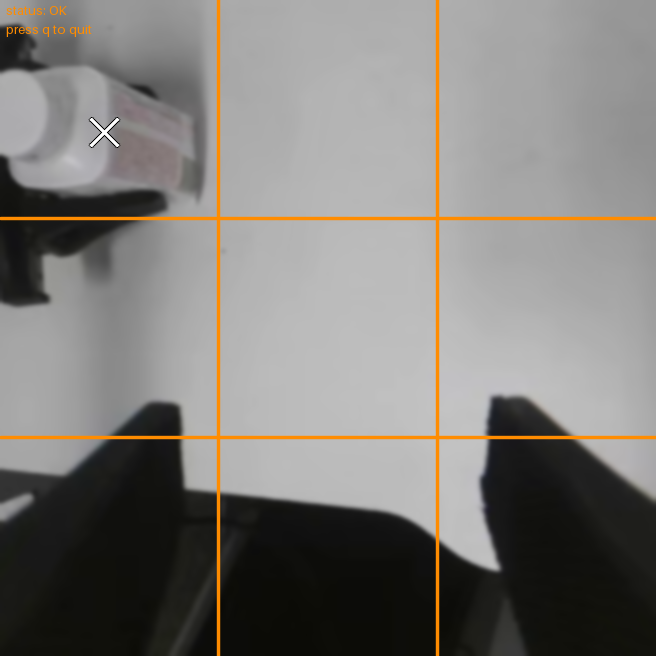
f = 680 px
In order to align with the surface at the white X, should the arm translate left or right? left
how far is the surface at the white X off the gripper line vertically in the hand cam up: 1.5 cm
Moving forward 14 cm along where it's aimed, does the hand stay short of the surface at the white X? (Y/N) Y
